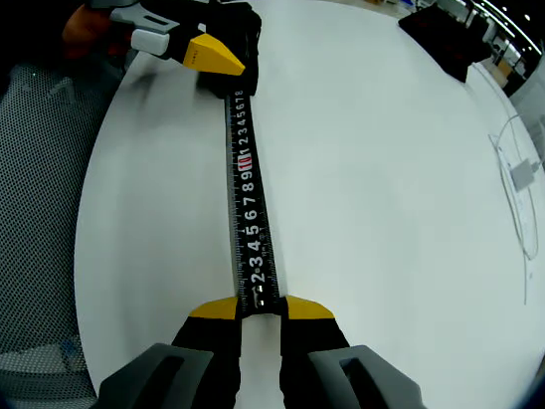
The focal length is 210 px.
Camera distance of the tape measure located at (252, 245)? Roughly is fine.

12cm, roughly.

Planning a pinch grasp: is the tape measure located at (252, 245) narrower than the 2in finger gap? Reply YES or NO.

YES.

